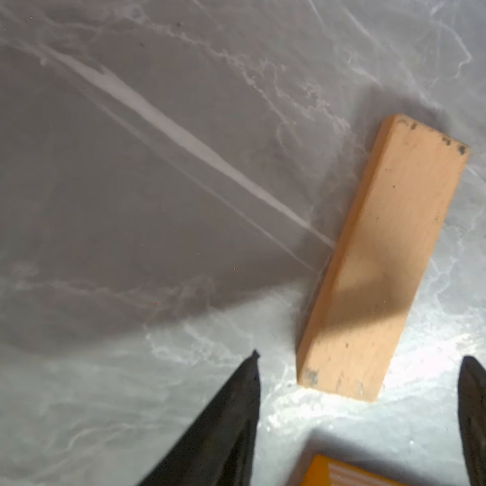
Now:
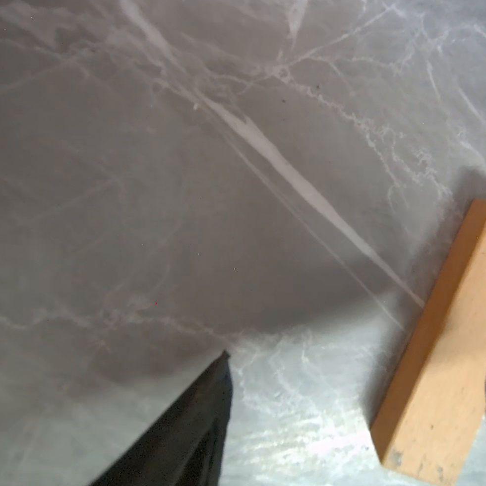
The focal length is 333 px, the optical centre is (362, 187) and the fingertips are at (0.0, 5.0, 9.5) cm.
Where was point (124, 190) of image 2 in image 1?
out of view
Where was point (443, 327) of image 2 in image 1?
[347, 252]
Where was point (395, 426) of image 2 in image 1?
[309, 347]
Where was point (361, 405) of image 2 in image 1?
[278, 345]
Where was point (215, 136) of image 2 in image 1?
[72, 91]
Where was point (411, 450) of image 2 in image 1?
[327, 368]
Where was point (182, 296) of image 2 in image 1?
[68, 259]
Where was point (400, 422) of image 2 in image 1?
[313, 343]
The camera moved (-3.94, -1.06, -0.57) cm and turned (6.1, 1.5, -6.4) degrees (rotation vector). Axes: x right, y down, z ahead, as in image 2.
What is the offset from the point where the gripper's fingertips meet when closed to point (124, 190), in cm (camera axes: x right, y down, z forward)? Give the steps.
In image 1: out of view, so can't triangulate
Depth ≈ 9.9 cm
Right of the camera = (x − centre x) × depth ÷ focal length = (124 − 362) × 9.9 ÷ 333 = -7.1 cm
Down from the camera = (y − centre y) × depth ÷ focal length = (190 − 187) × 9.9 ÷ 333 = 0.1 cm
Offset = (right, down, depth) − fingertips = (-7.1, 0.1, 9.9) − (0.0, 5.0, 9.5) = (-7.1, -4.9, 0.4) cm
Between the fingers? no
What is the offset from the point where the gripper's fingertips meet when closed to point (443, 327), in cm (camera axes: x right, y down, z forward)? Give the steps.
In image 1: (347, 252)
Lens distortion: small
Without the rotation = (347, 252) rotated by (-6.1, -1.5, 6.4) degrees = (328, 287)
Disparity in x = 328 − 443 = -115 px
Pixels from centre = 328 − 362 = -34 px
Depth = (focal length × move right − pixels from centre × move ahead) ÷ disparity = (333 × (-3.94) − (-34) × (-0.57)) ÷ (-115) = (-1312.02 − 19.38) ÷ (-115) = -1331.4 ÷ (-115) = 11.6 cm
Right of the camera ≈ 2.8 cm
Down from the camera ≈ 4.5 cm
Offset = (right, down, depth) − fingertips = (2.8, 4.5, 11.6) − (0.0, 5.0, 9.5) = (2.8, -0.5, 2.1) cm
Between the fingers? no
